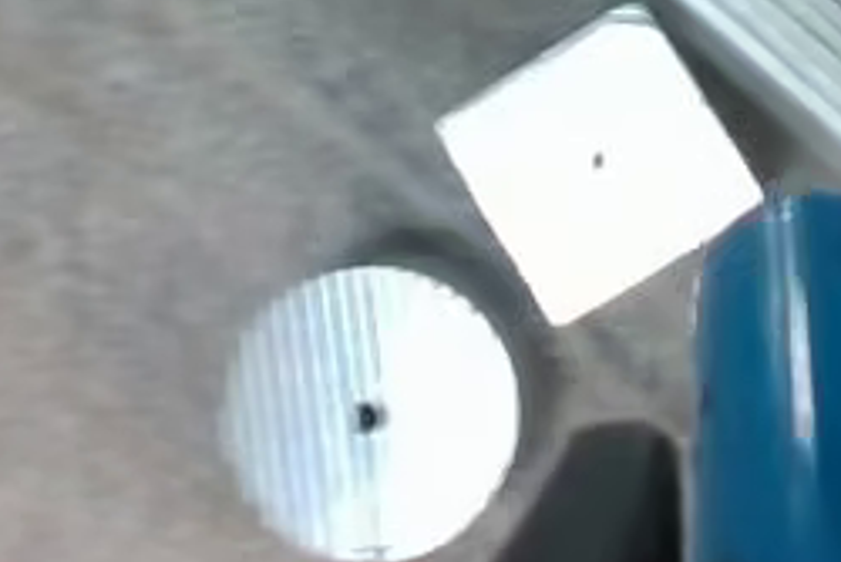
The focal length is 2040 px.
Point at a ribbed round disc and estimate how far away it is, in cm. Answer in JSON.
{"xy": [371, 398], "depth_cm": 34.3}
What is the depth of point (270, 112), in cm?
37.4
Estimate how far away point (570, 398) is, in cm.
36.7
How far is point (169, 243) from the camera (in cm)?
37.6
